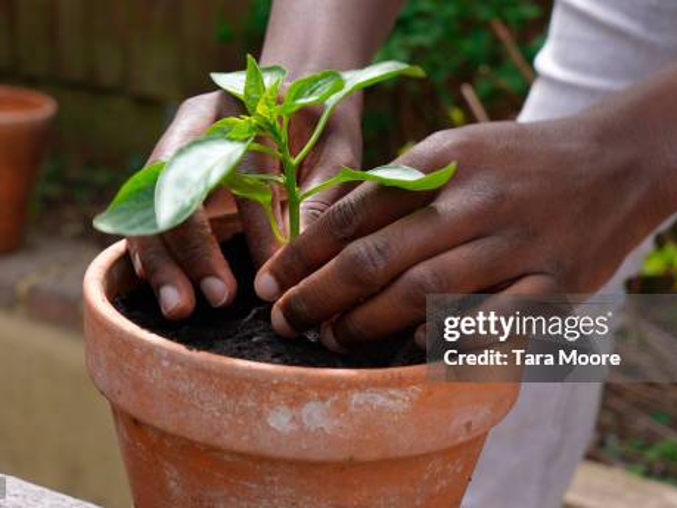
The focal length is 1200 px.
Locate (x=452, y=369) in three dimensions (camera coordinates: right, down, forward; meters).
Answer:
(0.09, 0.09, 0.95)

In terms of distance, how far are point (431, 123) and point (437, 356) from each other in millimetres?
2233

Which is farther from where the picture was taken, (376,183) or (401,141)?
(401,141)

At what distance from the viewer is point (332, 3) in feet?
4.44

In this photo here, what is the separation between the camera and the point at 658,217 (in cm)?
109

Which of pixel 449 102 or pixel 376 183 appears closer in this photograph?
pixel 376 183

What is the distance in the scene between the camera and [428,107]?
3.15 meters

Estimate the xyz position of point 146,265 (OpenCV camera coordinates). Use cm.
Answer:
(-16, 1, 103)

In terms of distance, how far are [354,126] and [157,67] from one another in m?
2.39

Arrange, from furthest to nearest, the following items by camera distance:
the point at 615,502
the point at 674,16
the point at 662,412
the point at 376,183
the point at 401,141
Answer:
the point at 401,141 > the point at 662,412 > the point at 615,502 > the point at 674,16 > the point at 376,183

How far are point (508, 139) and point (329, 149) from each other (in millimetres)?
226

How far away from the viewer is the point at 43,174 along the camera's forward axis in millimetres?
3667

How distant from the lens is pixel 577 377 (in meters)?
1.57

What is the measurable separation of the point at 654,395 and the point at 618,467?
1.03 ft

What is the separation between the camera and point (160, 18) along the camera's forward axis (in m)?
3.47

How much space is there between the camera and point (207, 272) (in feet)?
3.39

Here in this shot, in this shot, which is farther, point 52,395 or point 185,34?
point 185,34

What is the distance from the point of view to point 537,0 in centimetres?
295

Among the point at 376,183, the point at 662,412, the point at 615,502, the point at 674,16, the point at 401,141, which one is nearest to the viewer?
the point at 376,183

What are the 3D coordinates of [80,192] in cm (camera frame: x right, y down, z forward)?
(-76, -18, 356)

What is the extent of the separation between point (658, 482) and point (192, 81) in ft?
6.06

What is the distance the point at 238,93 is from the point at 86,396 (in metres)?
1.91

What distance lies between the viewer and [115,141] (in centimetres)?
371
